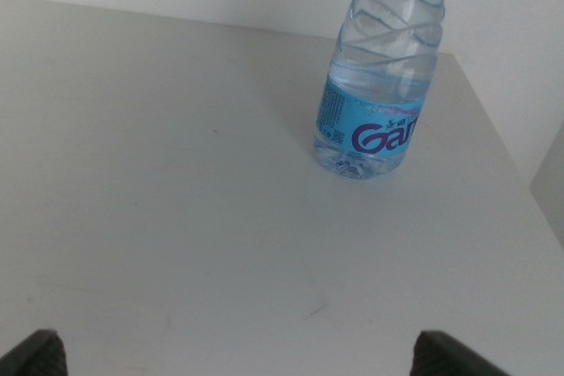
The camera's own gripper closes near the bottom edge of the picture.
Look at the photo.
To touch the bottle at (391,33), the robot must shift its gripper 10.1 cm to the right, 5.5 cm up and 26.1 cm forward.
